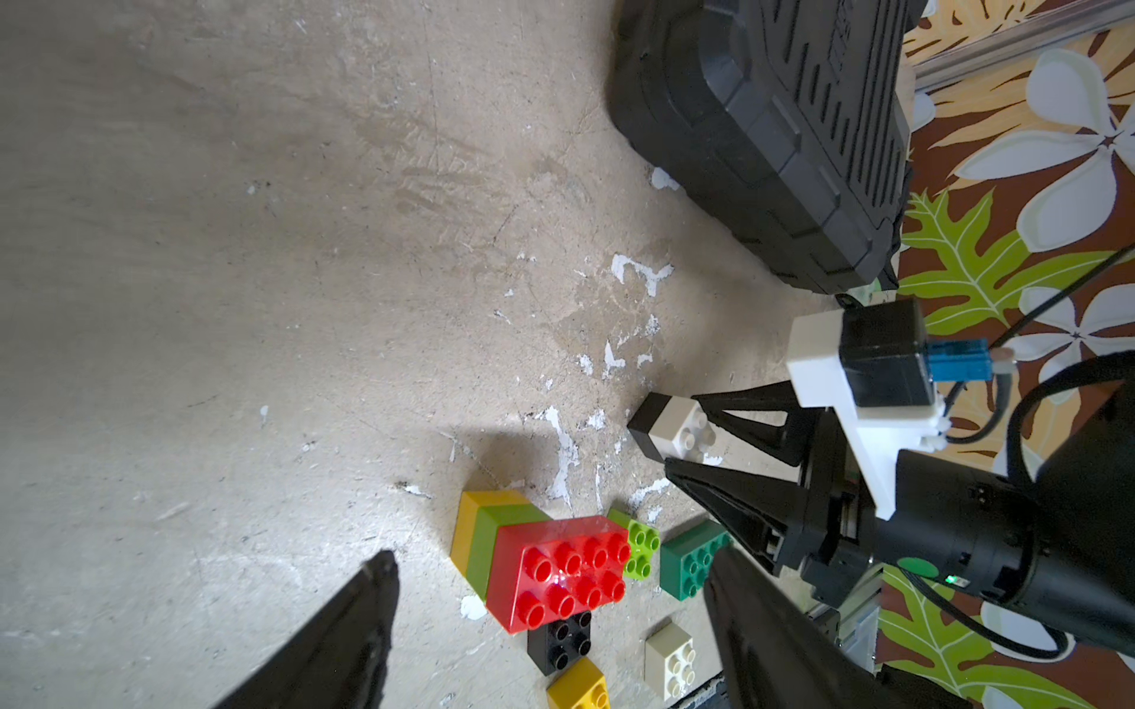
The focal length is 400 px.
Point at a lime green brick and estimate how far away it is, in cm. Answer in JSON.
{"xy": [644, 535], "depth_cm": 24.9}
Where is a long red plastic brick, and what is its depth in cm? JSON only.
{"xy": [557, 562], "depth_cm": 16.3}
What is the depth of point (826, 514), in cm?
19.3
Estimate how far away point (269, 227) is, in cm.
14.8
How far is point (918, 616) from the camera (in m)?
0.595
